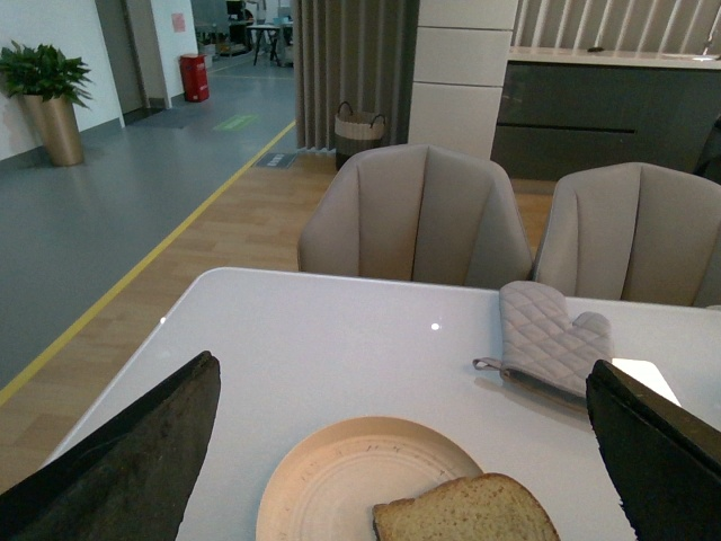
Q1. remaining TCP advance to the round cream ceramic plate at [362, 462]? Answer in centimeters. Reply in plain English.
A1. Something like 23.3 cm.

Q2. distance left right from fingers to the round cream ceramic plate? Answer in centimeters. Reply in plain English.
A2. That's 0.6 cm to the left.

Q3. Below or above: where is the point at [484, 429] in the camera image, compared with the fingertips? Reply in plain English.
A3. In the camera image, the point at [484, 429] is below the fingertips.

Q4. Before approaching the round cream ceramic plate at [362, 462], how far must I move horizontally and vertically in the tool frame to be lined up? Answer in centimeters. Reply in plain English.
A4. Go 0.6 cm to the left and 33.6 cm down.

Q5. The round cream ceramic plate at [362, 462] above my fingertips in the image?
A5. No.

